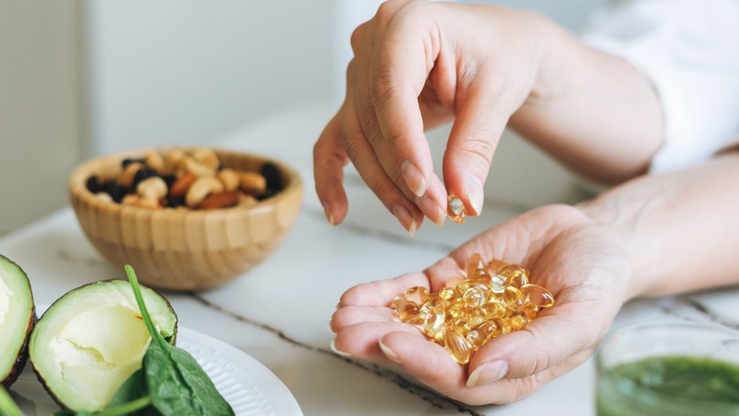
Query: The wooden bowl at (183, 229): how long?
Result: about 0.120m
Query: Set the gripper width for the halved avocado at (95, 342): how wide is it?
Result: about 0.069m
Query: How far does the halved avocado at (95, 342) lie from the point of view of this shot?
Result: about 0.684m
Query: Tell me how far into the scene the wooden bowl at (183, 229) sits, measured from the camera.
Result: about 0.812m
